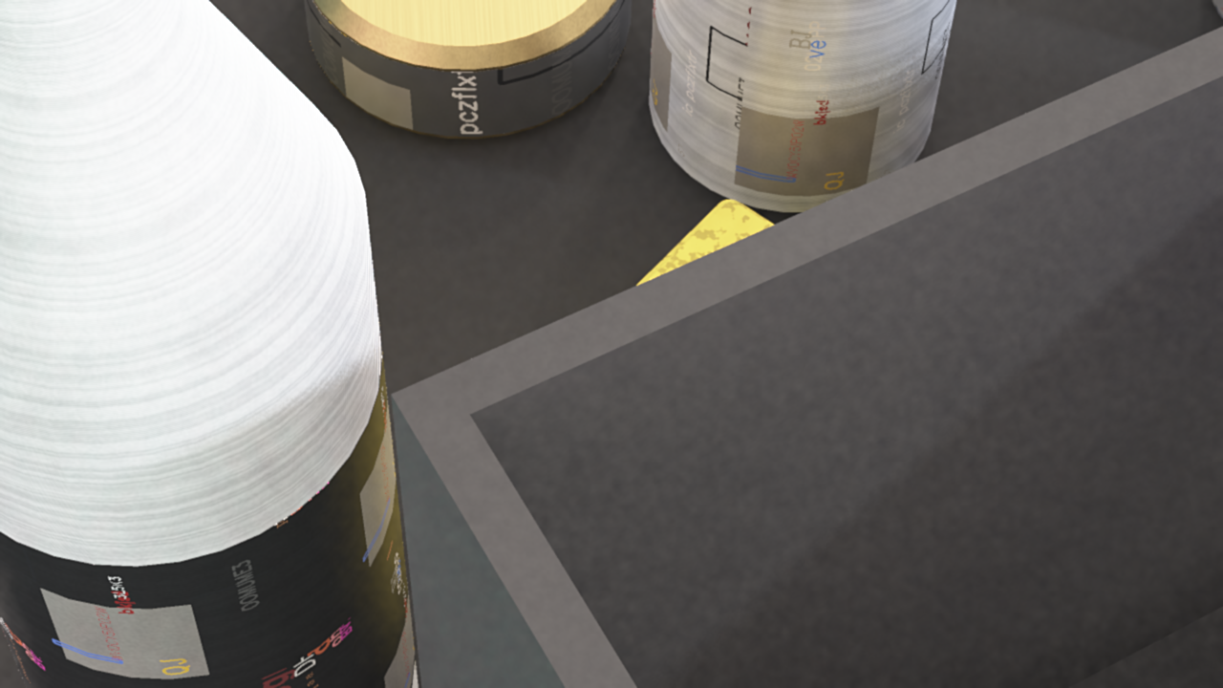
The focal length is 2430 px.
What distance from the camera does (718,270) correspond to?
0.327m

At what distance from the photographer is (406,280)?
595 mm

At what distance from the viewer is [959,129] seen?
24.59 inches

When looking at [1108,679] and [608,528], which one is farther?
[1108,679]

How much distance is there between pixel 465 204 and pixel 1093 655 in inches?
7.60

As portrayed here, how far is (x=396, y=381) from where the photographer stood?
22.76 inches

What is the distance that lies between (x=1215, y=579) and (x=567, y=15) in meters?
0.206

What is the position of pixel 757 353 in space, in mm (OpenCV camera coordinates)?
(20, 1, 340)

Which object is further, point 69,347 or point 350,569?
point 350,569

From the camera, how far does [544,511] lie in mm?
344

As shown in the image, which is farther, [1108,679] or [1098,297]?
[1108,679]

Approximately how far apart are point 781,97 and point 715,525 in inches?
8.22

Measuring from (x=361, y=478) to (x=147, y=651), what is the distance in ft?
0.151

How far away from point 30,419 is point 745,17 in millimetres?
245

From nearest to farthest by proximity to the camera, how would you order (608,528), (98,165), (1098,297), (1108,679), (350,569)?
(98,165)
(608,528)
(1098,297)
(350,569)
(1108,679)

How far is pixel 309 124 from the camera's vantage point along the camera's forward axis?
14.29 inches

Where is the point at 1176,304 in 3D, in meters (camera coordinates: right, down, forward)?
(0.094, -0.007, 0.402)

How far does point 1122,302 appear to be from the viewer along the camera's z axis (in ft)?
1.280

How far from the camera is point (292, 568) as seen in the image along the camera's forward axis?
39.8 centimetres

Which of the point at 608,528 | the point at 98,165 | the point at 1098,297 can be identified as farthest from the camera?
the point at 1098,297

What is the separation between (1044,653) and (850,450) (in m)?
0.144

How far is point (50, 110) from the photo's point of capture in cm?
32.0

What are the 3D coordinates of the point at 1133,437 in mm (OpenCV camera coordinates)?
(94, 17, 438)
